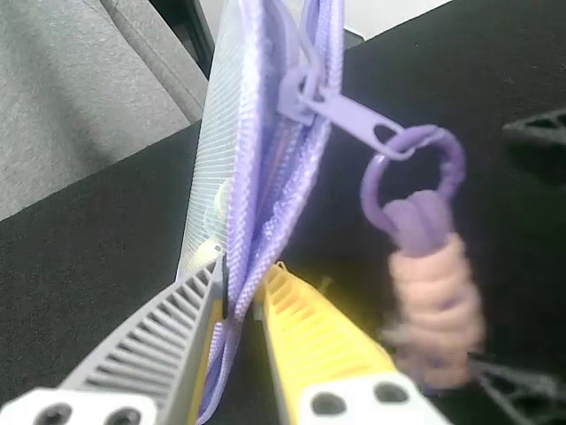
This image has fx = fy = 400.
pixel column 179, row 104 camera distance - 0.559 m.
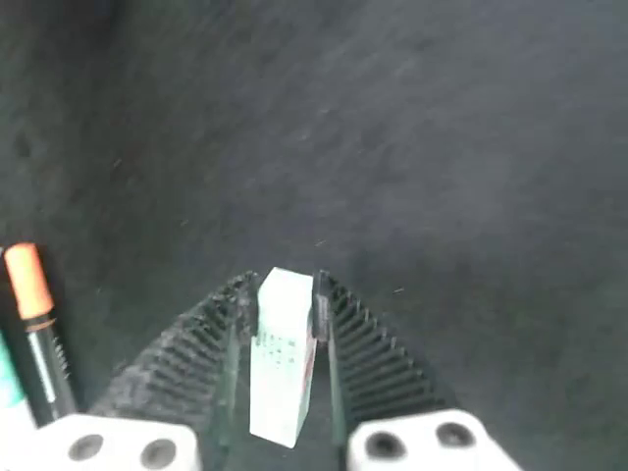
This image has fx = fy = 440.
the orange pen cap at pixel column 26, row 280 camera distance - 0.172 m.
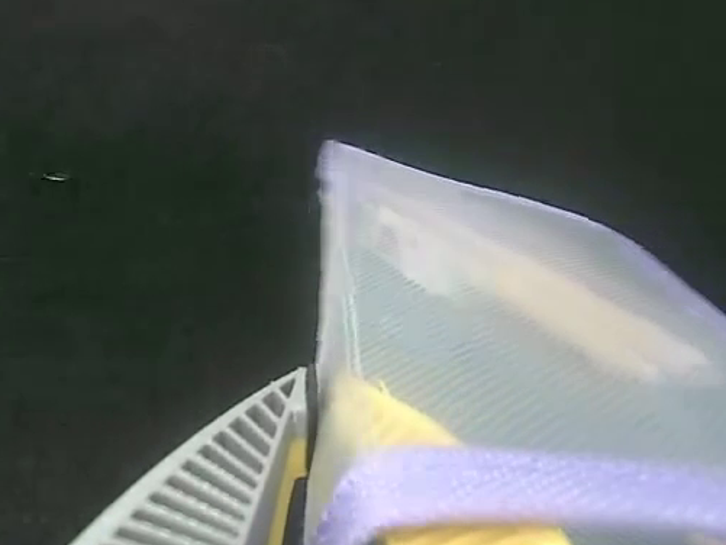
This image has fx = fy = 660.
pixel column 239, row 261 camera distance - 0.277 m.
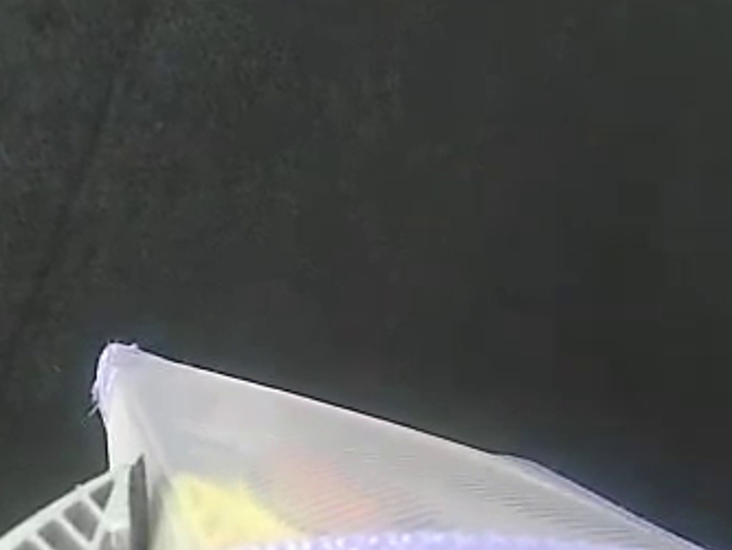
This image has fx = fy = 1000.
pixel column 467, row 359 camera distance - 0.260 m.
